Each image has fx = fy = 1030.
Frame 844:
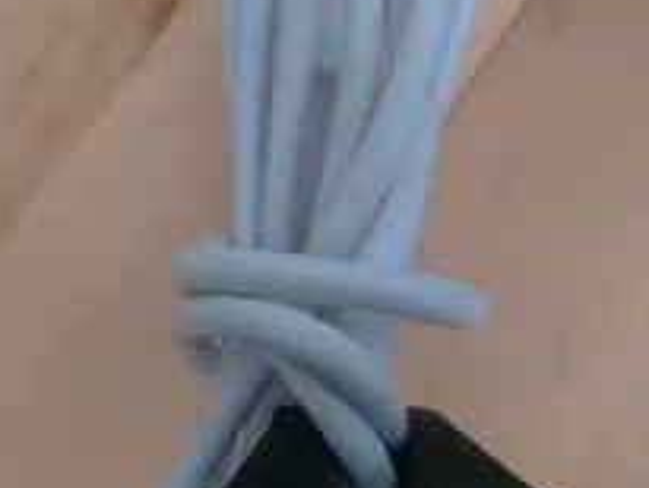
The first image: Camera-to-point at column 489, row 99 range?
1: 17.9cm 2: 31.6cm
1
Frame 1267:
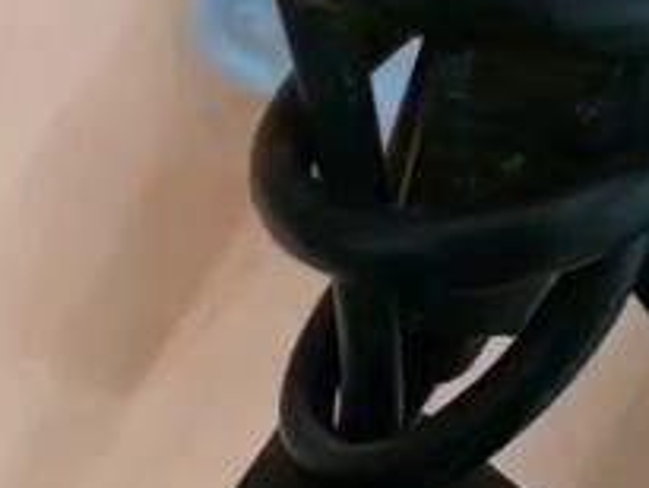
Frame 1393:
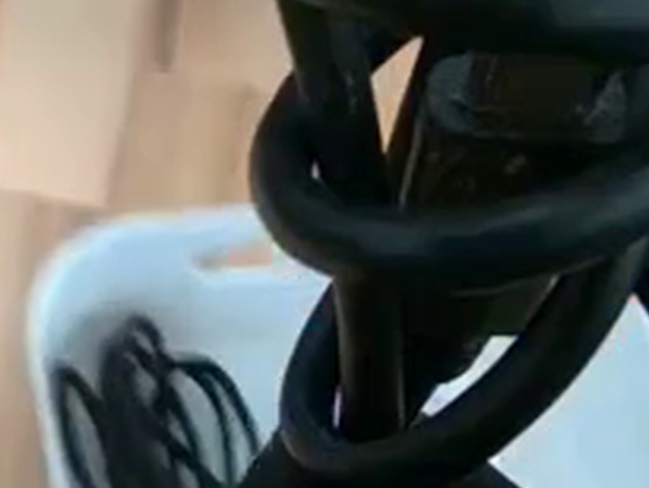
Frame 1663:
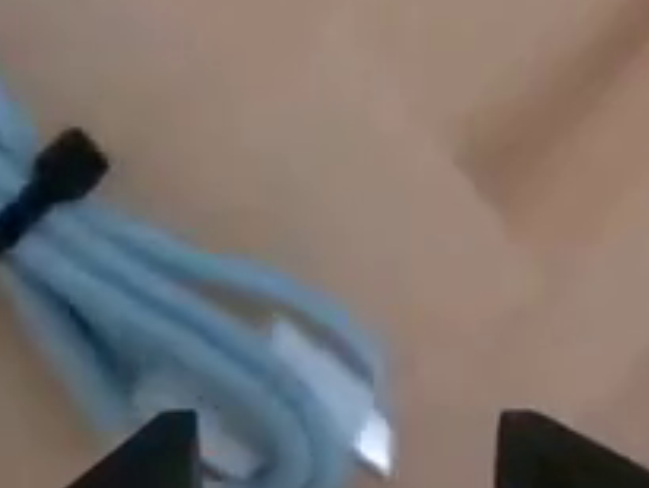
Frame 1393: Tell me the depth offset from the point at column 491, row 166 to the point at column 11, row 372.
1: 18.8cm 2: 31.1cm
1
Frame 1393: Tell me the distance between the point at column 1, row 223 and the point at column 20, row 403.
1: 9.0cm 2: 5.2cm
2
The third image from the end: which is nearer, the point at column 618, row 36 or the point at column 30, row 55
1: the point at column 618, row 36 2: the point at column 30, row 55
1
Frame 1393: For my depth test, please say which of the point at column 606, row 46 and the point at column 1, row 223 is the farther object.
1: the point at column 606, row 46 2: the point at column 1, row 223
2
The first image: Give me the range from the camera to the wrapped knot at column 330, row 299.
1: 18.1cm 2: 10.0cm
2
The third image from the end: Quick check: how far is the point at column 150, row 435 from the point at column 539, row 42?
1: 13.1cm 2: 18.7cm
2
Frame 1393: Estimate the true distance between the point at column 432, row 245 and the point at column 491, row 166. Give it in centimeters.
1.0cm
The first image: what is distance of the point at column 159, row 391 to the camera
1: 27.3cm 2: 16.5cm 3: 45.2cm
2
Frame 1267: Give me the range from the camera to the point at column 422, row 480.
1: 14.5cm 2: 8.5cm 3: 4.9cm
2
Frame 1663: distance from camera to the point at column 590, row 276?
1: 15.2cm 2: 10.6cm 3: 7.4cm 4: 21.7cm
1
